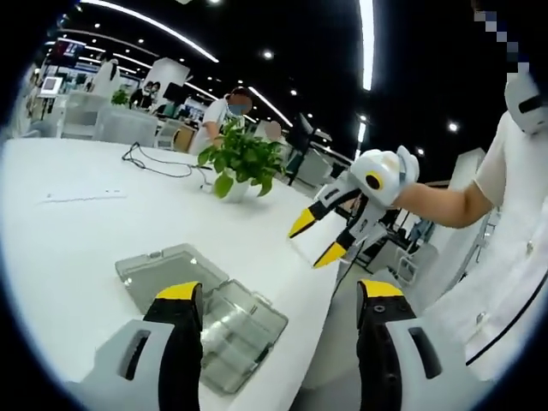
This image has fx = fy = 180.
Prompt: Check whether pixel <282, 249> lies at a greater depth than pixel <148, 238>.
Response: yes

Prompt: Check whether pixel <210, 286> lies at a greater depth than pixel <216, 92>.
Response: no

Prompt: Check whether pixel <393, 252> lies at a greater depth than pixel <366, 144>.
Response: no

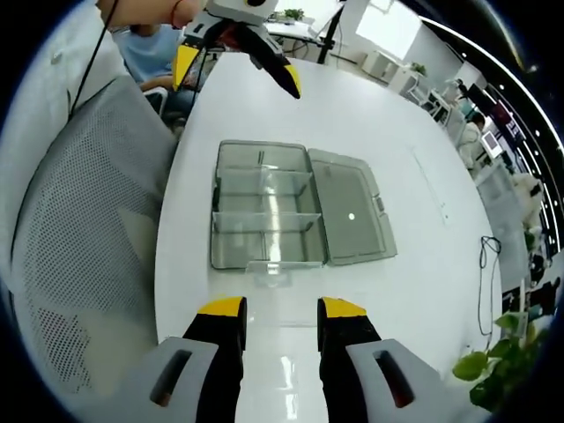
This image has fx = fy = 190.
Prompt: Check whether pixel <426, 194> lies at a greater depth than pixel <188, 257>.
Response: yes

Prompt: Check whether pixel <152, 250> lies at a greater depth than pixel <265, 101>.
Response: no

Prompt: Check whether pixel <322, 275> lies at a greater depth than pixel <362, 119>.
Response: no

